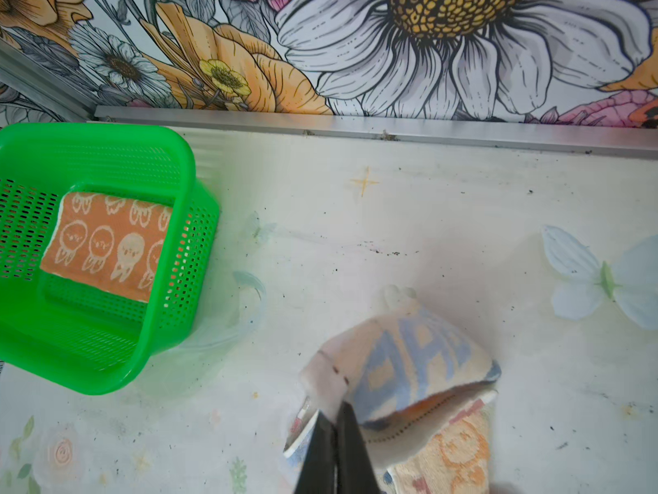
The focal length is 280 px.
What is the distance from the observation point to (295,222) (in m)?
0.351

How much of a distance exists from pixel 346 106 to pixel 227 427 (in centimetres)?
40.0

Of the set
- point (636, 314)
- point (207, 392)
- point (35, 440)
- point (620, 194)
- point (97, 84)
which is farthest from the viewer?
point (97, 84)

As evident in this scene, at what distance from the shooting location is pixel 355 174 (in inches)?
13.43

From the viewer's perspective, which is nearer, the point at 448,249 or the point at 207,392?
the point at 448,249

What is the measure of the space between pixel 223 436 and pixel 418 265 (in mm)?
291

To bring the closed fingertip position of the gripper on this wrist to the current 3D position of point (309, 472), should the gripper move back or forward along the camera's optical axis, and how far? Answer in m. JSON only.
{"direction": "back", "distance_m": 0.030}

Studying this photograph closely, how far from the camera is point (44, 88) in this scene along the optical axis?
1.606 feet

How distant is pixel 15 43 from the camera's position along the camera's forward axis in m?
0.431

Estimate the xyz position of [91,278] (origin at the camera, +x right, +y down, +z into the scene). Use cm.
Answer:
(-33.2, 4.1, 39.4)

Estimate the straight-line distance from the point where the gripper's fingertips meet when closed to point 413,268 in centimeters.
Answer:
22.7

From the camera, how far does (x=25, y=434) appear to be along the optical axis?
0.407 meters

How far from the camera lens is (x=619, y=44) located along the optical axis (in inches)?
8.57

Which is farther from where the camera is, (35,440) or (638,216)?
(35,440)

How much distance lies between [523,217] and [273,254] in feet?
0.921

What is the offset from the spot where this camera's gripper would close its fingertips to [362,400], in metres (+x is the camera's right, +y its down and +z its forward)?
(0.012, 0.001, 0.014)

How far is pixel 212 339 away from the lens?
35.0 cm

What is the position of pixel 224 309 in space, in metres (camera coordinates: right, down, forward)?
(-0.133, 0.076, 0.354)

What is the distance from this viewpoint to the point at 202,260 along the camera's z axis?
1.165 feet

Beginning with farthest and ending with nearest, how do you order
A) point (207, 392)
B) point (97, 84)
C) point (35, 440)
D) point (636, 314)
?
point (97, 84), point (35, 440), point (207, 392), point (636, 314)

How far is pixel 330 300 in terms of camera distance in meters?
0.316

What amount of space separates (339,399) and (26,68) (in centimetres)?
68.3

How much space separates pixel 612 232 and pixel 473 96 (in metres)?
0.183

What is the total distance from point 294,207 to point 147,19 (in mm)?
247

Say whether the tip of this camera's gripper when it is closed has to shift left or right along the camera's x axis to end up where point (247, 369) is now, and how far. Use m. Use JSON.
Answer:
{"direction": "left", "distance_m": 0.099}

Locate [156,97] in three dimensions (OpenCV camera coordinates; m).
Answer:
(-0.283, -0.227, 0.473)

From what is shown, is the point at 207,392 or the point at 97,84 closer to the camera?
the point at 207,392
